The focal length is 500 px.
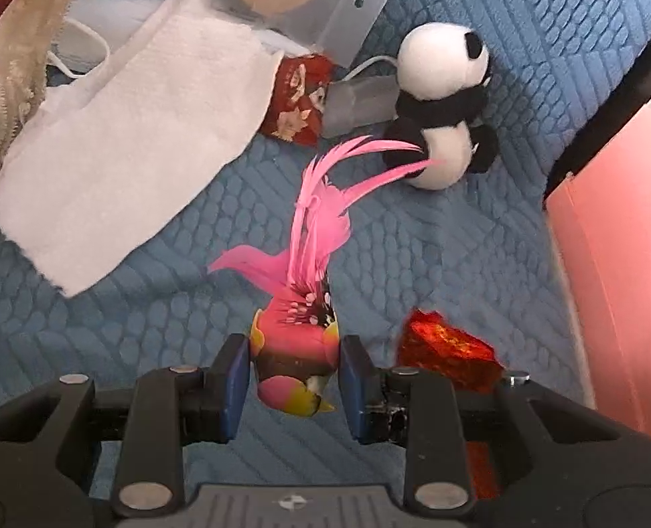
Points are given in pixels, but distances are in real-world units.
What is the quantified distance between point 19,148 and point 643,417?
0.36 meters

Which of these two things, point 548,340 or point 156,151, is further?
point 548,340

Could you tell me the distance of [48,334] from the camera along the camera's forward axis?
0.18 meters

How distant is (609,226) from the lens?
30.9cm

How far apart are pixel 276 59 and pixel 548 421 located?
0.25 meters

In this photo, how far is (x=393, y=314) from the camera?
254mm

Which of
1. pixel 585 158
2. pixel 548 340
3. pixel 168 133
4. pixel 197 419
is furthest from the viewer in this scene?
pixel 585 158

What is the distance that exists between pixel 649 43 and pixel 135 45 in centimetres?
33.3

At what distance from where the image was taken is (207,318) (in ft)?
0.70

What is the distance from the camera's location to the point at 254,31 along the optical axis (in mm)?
270

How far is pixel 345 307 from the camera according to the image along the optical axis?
24.5cm

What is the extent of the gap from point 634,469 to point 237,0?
0.930ft

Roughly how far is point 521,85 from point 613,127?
80 mm

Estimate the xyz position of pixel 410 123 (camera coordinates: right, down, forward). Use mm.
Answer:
(48, -79, 271)

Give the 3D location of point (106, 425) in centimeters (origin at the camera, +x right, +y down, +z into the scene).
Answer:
(-4.3, 3.3, 8.9)

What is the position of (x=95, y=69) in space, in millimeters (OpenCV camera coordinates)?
(-126, -106, 240)

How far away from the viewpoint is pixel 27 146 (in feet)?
0.63

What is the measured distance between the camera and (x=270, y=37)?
0.28 meters

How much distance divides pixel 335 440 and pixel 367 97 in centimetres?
20.7

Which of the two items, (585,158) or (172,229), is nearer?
(172,229)

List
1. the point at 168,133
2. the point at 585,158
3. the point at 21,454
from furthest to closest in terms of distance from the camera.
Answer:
the point at 585,158, the point at 168,133, the point at 21,454

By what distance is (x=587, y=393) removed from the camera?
0.946ft
